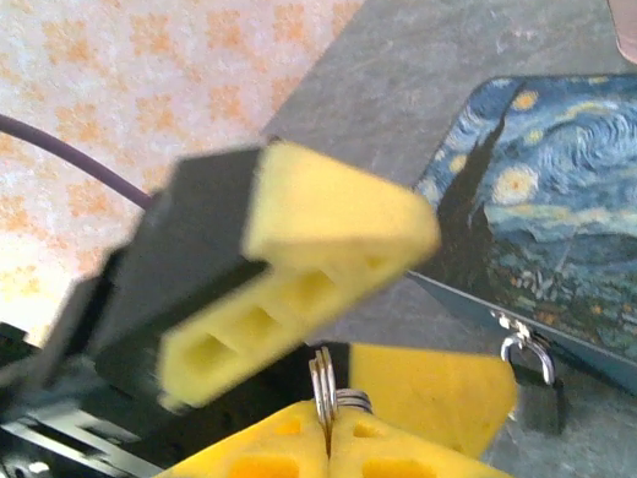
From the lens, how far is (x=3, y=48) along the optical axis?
53.4 centimetres

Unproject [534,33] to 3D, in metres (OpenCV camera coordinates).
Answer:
(0.177, -0.168, 0.387)

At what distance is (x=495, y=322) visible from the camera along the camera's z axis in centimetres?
23.9

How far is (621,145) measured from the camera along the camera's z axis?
0.666 ft

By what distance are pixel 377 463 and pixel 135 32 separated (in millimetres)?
635

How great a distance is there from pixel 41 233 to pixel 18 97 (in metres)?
0.167

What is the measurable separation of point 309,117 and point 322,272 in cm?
48.6

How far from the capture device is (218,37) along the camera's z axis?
636 millimetres

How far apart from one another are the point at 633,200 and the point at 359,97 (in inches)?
14.24

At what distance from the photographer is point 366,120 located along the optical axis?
0.481 metres

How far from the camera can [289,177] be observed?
0.319ft

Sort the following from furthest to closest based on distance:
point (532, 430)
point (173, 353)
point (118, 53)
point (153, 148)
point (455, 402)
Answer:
point (153, 148), point (118, 53), point (532, 430), point (455, 402), point (173, 353)

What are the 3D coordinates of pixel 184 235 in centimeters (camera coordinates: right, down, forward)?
(-2.8, -0.1, 10.0)

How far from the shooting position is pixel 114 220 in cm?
65.4

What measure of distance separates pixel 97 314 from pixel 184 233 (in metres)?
0.033

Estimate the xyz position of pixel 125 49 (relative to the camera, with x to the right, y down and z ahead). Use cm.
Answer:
(-23.4, -23.0, 59.1)

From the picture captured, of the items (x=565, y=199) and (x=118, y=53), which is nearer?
(x=565, y=199)

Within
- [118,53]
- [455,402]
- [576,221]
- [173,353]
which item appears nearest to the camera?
[173,353]

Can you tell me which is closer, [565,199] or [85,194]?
[565,199]

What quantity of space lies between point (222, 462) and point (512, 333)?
0.630 ft

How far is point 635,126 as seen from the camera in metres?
0.203

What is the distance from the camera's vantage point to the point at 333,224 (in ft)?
0.296

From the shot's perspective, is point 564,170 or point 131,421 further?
point 564,170
